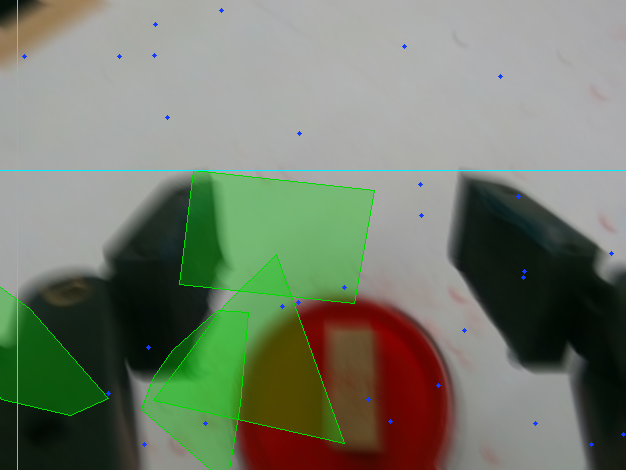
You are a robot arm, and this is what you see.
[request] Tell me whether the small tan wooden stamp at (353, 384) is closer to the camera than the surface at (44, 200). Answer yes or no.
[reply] yes
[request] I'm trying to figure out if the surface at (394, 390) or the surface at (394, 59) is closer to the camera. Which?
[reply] I'd say the surface at (394, 390).
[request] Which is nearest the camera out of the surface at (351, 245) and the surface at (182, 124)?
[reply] The closer one is the surface at (351, 245).
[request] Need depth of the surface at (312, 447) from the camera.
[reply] 14.3 cm.
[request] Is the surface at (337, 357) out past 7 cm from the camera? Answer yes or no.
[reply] yes
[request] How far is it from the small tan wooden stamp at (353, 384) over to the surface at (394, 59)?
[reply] They're about 18.1 cm apart.
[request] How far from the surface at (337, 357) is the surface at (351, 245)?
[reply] ~6.0 cm
